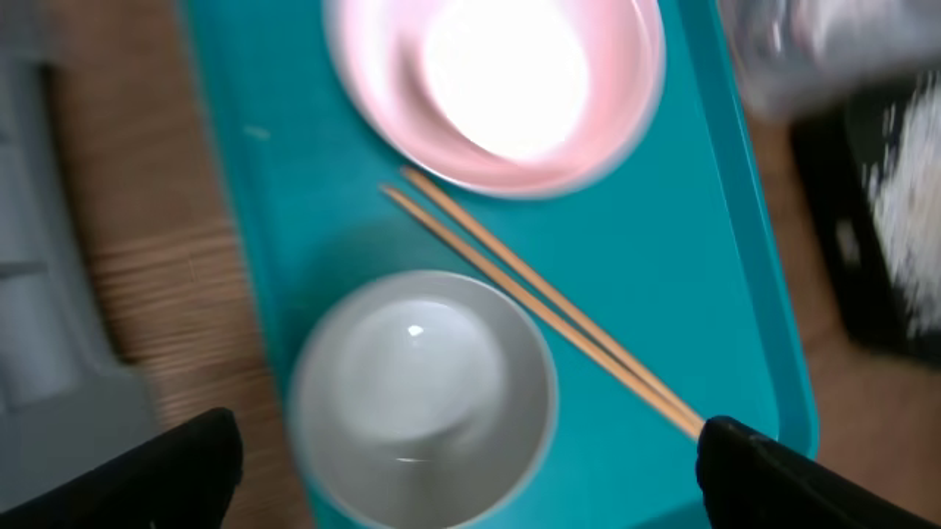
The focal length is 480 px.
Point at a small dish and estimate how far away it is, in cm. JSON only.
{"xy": [422, 397], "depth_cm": 26.3}
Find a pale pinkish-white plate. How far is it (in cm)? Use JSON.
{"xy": [505, 87], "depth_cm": 27.9}
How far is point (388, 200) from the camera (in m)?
0.27
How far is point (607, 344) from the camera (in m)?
0.29
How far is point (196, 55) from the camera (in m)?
0.24
